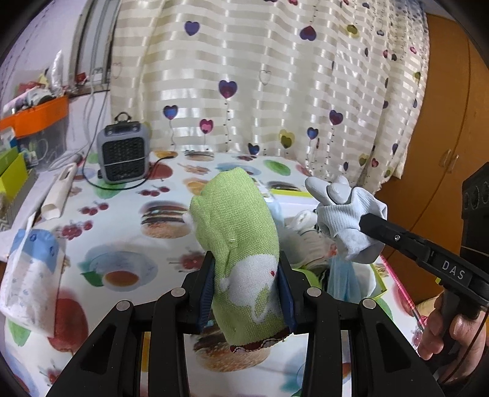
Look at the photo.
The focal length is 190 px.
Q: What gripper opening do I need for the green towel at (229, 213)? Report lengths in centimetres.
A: 3.7 cm wide.
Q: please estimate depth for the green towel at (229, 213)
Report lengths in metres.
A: About 0.108 m from the camera.
